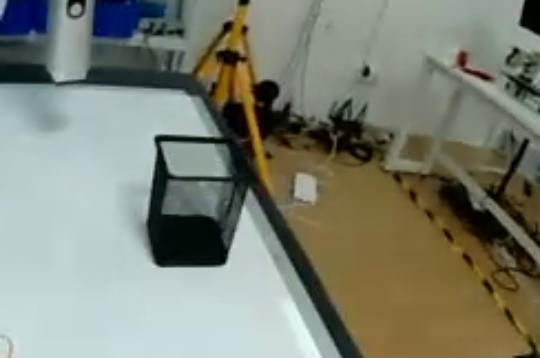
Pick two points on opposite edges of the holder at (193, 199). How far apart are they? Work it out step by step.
Real size ≈ 11.8 cm
Opposite edges: (196, 138), (196, 266)
Size in the image = 266 - 138 = 128 px
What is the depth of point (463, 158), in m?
3.308
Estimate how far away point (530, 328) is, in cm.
180.7
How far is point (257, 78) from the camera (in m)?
2.654
